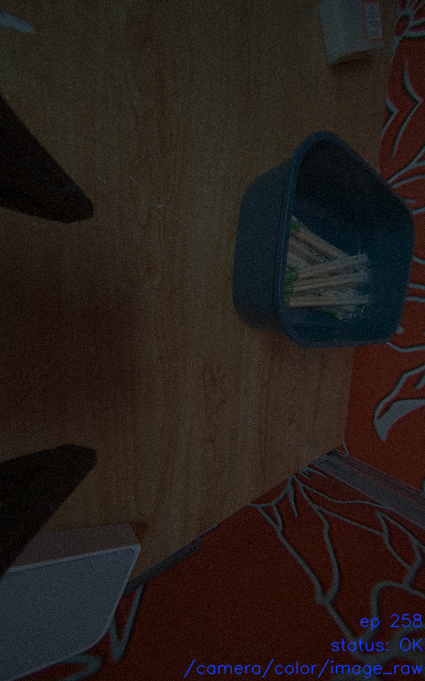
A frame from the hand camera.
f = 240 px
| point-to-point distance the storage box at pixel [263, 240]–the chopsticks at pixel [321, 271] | 5.0 in |
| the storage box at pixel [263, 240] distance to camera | 7.6 in |
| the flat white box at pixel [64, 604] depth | 6.0 in |
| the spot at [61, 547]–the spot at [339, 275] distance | 14.5 in |
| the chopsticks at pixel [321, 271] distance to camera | 11.4 in |
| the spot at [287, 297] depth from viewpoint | 10.6 in |
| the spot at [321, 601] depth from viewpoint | 9.9 in |
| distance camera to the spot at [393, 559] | 11.6 in |
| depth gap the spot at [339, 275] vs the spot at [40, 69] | 7.6 in |
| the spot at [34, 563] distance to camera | 5.5 in |
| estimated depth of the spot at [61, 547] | 6.1 in |
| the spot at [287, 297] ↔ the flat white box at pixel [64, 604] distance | 11.6 in |
